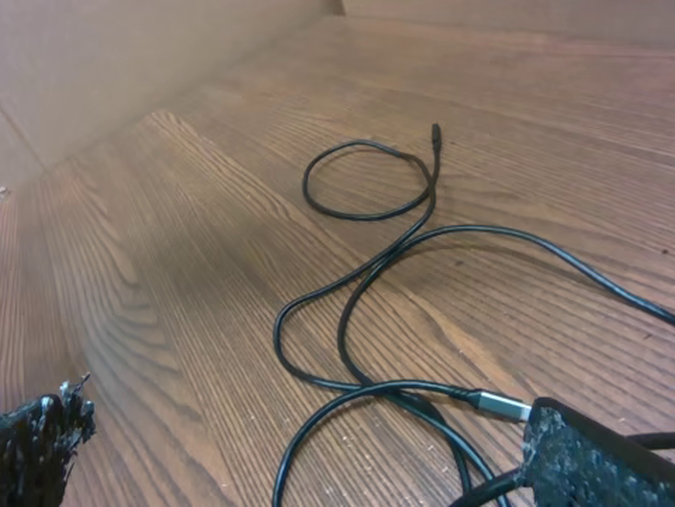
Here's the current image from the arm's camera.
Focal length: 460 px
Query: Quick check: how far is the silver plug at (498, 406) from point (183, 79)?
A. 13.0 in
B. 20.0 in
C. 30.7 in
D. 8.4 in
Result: C.
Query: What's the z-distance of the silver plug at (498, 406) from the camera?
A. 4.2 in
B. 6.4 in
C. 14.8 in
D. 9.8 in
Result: D.
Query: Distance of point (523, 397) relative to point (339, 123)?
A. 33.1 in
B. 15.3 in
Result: B.
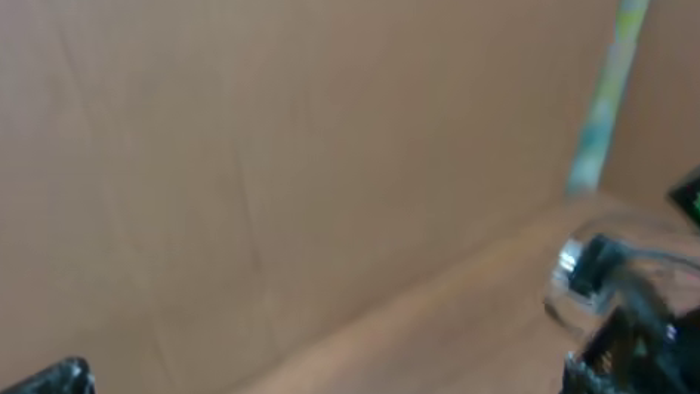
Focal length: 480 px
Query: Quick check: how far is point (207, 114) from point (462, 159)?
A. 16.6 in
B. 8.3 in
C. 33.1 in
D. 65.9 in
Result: A.
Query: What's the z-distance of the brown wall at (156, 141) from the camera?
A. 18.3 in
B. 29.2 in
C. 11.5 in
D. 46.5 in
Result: A.
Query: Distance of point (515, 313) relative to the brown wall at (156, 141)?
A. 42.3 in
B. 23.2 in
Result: B.
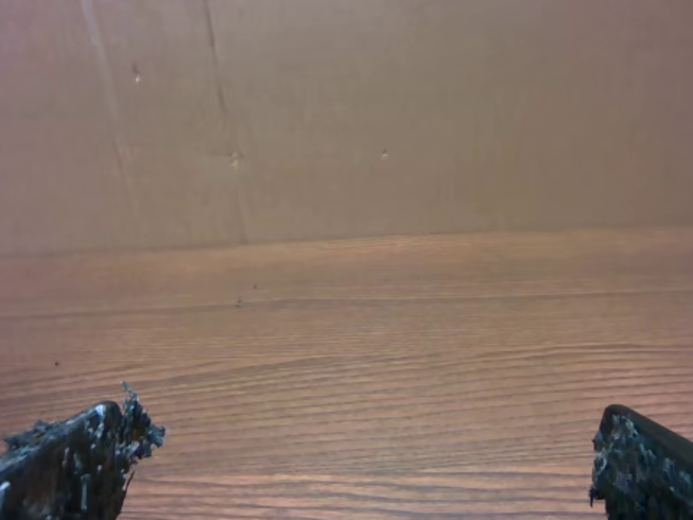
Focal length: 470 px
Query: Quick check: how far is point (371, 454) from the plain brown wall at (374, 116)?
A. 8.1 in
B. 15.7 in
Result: B.
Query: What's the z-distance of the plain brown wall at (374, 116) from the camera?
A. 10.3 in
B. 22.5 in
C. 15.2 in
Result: B.
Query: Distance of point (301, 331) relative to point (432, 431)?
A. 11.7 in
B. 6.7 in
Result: B.
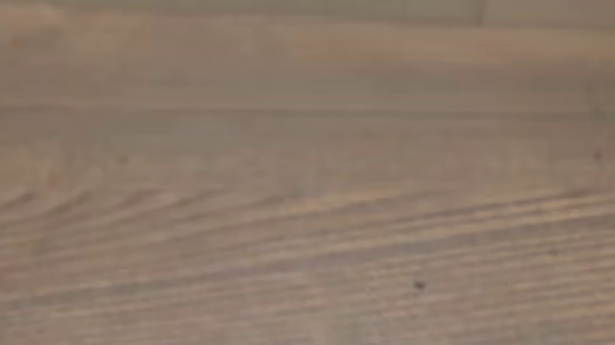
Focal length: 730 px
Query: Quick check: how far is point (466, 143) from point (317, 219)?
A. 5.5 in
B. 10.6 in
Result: A.
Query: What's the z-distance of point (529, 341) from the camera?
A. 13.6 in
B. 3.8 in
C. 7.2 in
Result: A.
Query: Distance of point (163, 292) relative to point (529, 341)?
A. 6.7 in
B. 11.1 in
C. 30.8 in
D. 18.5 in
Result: A.
